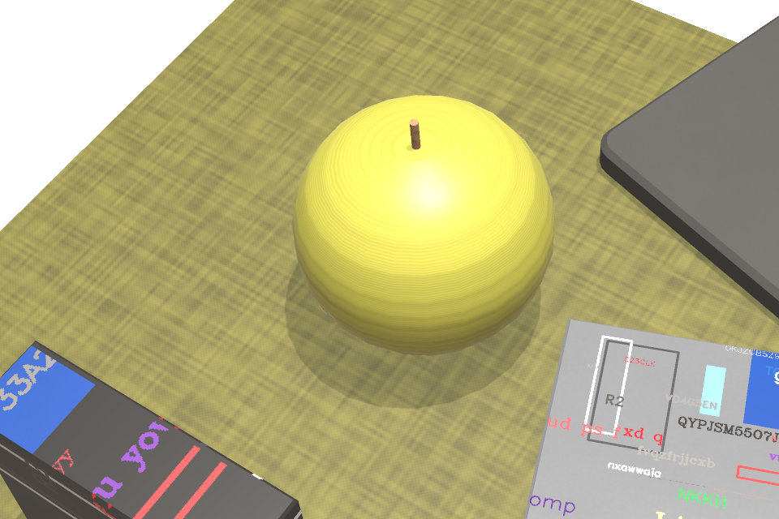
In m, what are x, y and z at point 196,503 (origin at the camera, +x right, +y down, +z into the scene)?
(-0.046, 0.059, 0.357)

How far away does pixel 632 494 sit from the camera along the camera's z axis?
0.351 meters

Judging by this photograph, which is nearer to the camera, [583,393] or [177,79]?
[583,393]

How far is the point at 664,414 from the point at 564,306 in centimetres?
11.0

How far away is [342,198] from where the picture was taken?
0.417 meters

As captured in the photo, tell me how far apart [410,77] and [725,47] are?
113mm

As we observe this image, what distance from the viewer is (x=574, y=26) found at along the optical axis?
54.2 centimetres

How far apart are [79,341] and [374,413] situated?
10.0 cm

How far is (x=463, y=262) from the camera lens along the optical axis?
1.349 ft

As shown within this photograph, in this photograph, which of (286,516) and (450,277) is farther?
(450,277)

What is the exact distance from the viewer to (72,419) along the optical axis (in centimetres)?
37.3

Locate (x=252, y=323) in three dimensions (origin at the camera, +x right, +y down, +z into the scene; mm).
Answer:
(-44, 21, 475)

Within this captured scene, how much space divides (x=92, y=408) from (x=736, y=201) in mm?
218

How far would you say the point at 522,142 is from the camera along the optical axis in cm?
43.6

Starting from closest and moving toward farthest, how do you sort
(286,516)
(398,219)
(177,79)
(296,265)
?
(286,516)
(398,219)
(296,265)
(177,79)

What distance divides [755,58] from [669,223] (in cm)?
7.3

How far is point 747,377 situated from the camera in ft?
1.206

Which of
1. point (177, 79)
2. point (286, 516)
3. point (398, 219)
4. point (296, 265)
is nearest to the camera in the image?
point (286, 516)

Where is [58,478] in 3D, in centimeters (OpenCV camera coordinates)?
(-8.2, 5.4, 36.6)

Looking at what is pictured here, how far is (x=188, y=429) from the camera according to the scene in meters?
0.453

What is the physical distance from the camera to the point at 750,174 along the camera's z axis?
480 mm

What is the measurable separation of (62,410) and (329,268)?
3.47 inches

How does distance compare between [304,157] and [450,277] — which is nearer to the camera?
[450,277]
